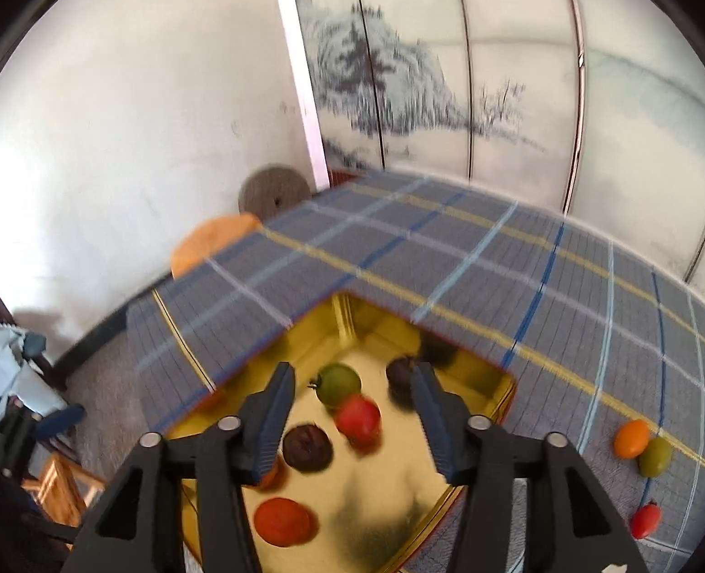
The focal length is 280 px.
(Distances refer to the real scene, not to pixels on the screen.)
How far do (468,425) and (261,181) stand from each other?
1.63 meters

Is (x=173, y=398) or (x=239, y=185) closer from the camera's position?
(x=173, y=398)

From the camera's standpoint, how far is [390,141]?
48.43 inches

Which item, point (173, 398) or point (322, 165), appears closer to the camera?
point (173, 398)

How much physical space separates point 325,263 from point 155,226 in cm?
138.2

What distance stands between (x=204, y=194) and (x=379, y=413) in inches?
61.69

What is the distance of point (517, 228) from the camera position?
0.39m

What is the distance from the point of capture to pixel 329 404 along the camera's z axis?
0.20 m

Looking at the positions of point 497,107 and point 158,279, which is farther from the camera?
point 158,279

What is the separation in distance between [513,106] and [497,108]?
0.256ft

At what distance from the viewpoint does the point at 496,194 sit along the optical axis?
487 mm

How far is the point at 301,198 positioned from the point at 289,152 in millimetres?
313

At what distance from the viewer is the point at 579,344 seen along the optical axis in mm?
216

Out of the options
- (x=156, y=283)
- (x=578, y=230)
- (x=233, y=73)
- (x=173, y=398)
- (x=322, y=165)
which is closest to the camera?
(x=173, y=398)

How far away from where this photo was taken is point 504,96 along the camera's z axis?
68.1cm

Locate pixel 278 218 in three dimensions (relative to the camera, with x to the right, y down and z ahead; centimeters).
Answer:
(-13.7, -12.7, 49.8)

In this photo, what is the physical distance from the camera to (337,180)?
169.9cm

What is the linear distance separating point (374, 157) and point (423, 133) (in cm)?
34.6

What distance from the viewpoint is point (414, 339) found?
22.4 cm

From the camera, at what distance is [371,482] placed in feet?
0.54

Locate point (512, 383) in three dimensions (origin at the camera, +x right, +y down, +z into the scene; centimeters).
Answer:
(10.8, 6.4, 15.8)

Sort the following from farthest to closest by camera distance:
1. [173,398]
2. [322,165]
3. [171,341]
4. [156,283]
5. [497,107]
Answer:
[322,165], [156,283], [497,107], [171,341], [173,398]

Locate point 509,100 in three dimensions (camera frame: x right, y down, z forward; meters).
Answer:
(0.516, -0.624, 0.669)
